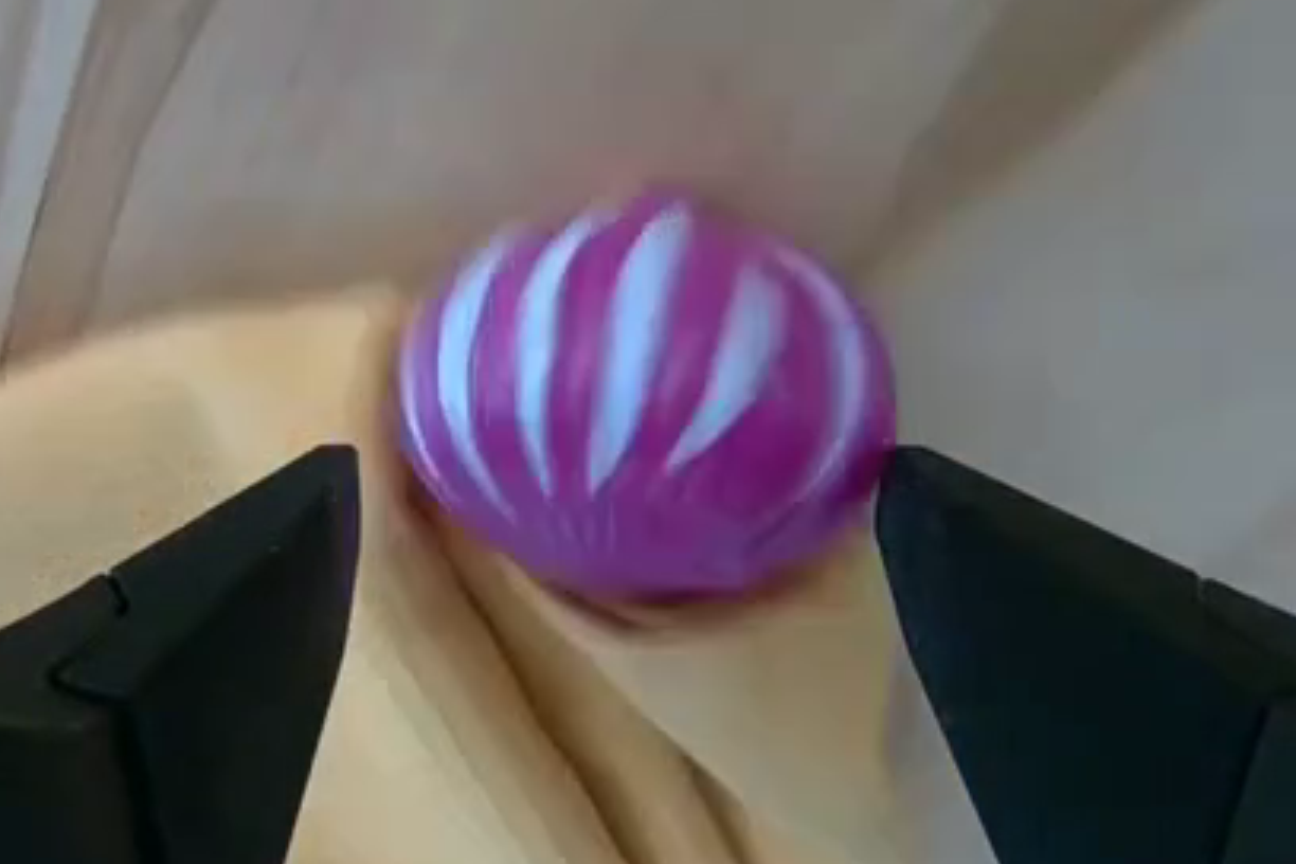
Input: For a two-finger grasp, how wide is the magenta striped onion? I need it in m.
Output: 0.056
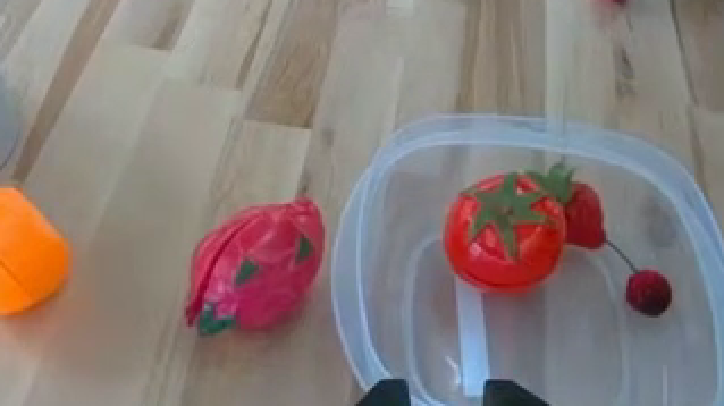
Input: For a two-finger grasp, how wide is the tomato at x=504, y=237? I need it in m.
Output: 0.056
